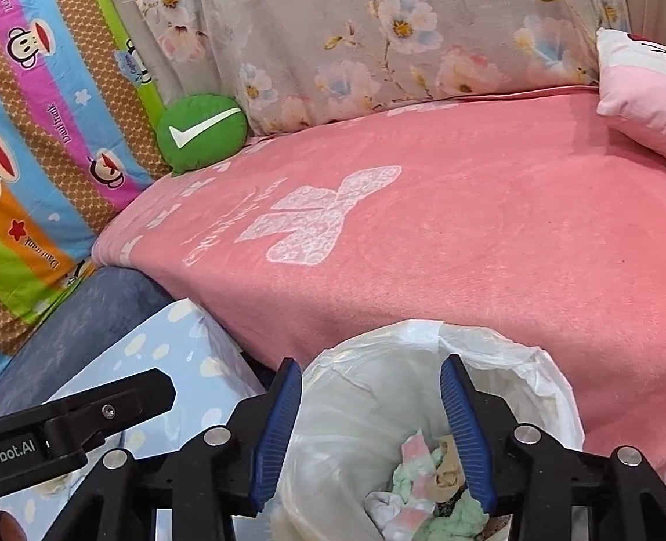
The pink-and-white wrapper at (414, 451) and the white plastic bag at (518, 370) sit about 20.9 centimeters from each other.
The pink-and-white wrapper at (414, 451) sits 40.4 centimeters from the camera.
The depth of the knotted tan sock at (447, 474) exceeds that of the white plastic bag at (518, 370) by 10.3 centimeters.
The spot at pixel (442, 140) sits 64.0 centimeters from the camera.
The camera is separated from the spot at pixel (429, 325) by 33.6 centimeters.
Straight-line distance, the knotted tan sock at (447, 474) to the spot at pixel (227, 443): 39.1 centimeters.
In this image, the depth of the spot at pixel (388, 298) is roughly 37.2 centimeters.
In this image, the depth of the spot at pixel (364, 372) is roughly 36.7 centimeters.
